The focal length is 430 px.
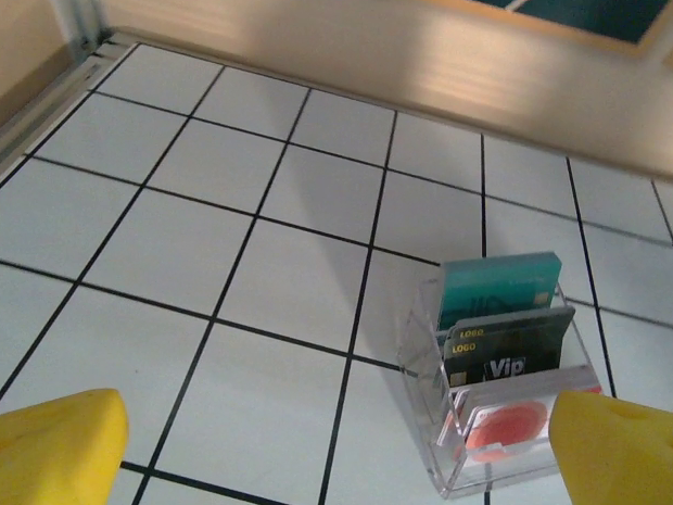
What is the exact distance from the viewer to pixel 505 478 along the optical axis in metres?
0.269

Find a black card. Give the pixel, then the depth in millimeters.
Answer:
[507, 351], 265 millimeters

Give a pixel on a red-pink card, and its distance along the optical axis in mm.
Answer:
(505, 425), 244 mm

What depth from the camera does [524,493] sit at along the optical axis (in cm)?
26.7

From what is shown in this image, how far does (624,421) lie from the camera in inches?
2.98

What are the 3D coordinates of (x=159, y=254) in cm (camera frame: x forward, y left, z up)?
(32.3, 13.4, -0.2)

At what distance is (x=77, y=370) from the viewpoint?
0.866 feet

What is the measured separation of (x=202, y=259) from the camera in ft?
1.074

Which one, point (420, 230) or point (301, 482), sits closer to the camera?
point (301, 482)

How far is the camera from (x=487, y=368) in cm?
26.4

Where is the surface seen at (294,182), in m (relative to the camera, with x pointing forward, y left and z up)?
(0.391, 0.038, 0.063)

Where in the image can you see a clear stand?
(420, 362)

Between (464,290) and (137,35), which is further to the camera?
(137,35)

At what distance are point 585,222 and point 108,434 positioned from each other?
0.455 metres

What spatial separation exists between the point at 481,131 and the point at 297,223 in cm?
25.7

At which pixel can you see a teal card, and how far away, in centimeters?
(498, 286), 27.4 centimeters

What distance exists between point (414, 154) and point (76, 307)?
13.00 inches

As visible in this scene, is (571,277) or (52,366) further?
(571,277)

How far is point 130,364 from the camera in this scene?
0.272m

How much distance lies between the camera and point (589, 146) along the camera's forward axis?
0.508 metres

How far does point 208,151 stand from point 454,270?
0.255 metres
